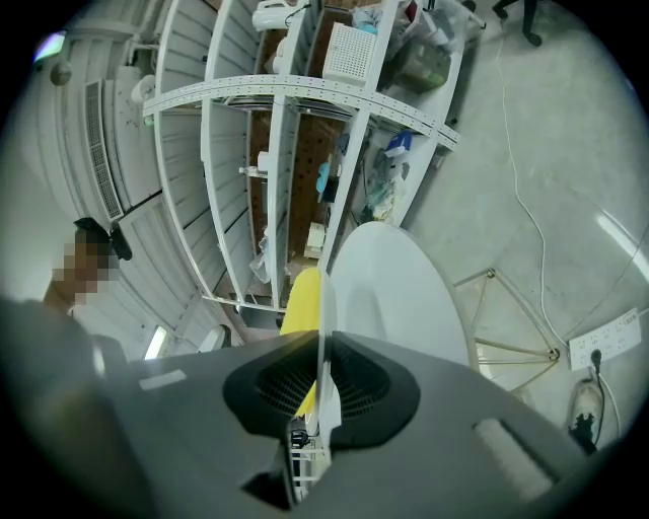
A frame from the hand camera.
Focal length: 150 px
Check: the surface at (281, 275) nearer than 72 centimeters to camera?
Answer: No.
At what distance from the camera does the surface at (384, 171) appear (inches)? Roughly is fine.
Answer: 42 inches.
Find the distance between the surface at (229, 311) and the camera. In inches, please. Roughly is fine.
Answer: 122 inches.
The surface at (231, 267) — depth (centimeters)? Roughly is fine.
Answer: 126 centimeters.
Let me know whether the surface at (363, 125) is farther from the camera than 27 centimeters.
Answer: Yes.
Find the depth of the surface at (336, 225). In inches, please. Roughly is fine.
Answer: 40 inches.
